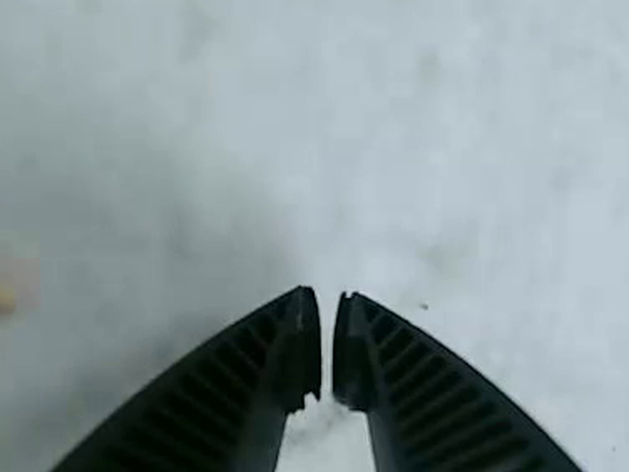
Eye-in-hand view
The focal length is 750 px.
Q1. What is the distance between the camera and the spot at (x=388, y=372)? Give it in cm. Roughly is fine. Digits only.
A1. 11

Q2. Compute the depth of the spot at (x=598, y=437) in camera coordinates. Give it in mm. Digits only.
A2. 175

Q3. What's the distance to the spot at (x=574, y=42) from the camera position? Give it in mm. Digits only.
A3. 173

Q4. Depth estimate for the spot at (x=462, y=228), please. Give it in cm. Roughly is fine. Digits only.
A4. 17

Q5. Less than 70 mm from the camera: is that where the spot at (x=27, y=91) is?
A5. No

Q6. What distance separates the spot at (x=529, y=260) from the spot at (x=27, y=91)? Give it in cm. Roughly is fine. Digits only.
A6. 11

